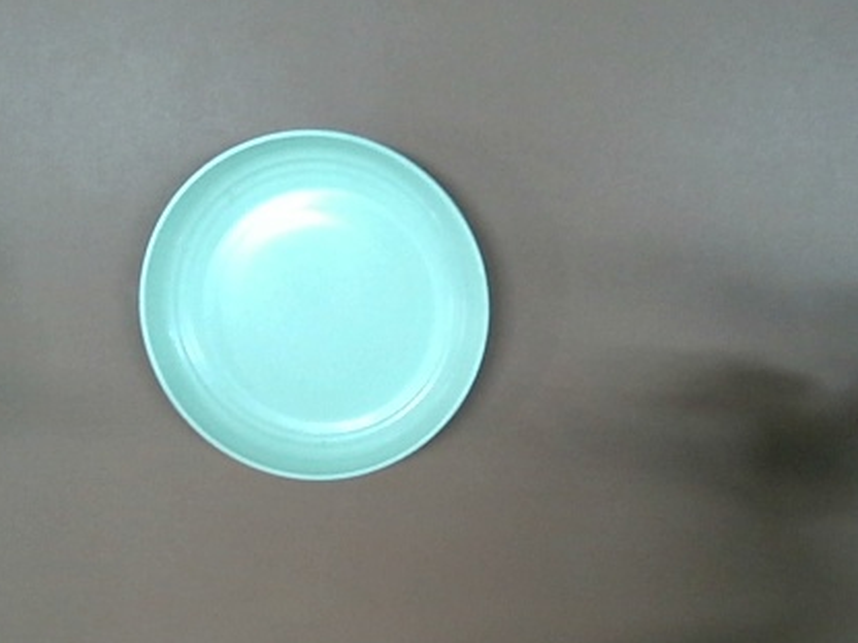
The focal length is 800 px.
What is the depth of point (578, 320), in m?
0.474
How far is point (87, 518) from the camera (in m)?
0.523
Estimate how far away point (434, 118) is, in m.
0.444
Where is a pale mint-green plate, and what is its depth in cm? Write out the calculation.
Location: (314, 306)
Edge pixels: (314, 132), (314, 479)
Size in the image = 479 - 132 = 347 px
True size ≈ 19.7 cm
Distance = focal length * true size / size in the image = 800 * 19.7 / 347 = 45.4 cm
